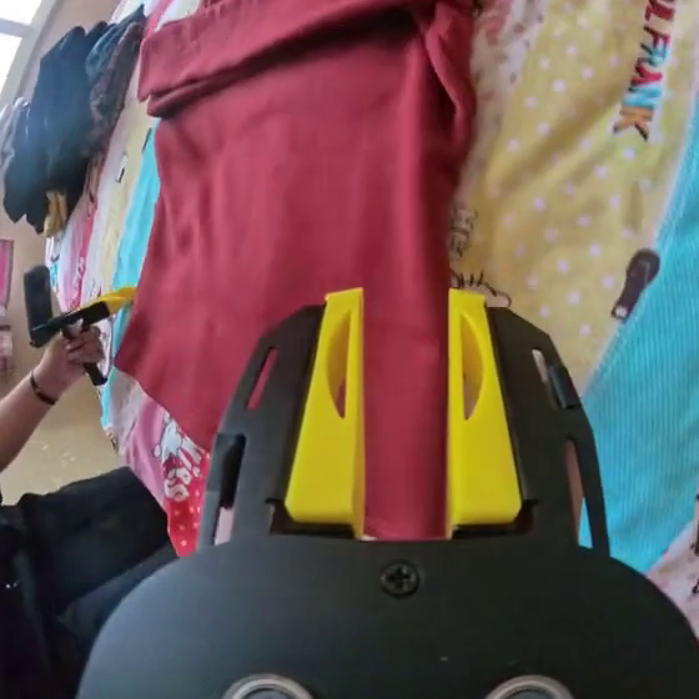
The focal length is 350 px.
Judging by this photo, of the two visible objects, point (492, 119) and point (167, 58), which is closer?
point (492, 119)

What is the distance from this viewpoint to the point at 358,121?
210 millimetres

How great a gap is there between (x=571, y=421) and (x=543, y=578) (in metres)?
0.040

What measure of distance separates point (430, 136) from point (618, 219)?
0.386 feet

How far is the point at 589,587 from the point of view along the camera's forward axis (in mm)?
40

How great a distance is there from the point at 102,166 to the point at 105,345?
363 mm

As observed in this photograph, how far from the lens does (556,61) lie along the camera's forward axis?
132mm

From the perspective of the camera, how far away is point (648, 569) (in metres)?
0.135

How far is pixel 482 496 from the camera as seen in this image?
0.205 feet

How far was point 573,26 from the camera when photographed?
0.119 metres

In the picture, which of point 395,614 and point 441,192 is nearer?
point 395,614

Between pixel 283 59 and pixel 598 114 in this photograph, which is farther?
pixel 283 59

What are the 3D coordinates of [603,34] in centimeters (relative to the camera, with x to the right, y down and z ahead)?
(14.1, -18.0, 11.1)

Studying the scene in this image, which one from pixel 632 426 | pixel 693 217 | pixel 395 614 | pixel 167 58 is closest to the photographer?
pixel 395 614

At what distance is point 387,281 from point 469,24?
0.184m

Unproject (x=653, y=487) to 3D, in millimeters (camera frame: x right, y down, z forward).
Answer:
(161, 82, 137)

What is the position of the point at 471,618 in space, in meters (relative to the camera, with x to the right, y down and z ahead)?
(0.016, 0.041, 0.042)

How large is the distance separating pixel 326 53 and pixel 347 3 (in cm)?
4.5

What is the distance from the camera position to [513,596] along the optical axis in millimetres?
43

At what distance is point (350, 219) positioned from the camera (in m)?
0.221

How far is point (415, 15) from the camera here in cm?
16.3

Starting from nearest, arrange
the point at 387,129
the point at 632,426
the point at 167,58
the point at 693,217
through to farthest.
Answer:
the point at 693,217, the point at 632,426, the point at 387,129, the point at 167,58

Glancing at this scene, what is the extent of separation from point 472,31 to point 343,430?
24.7cm
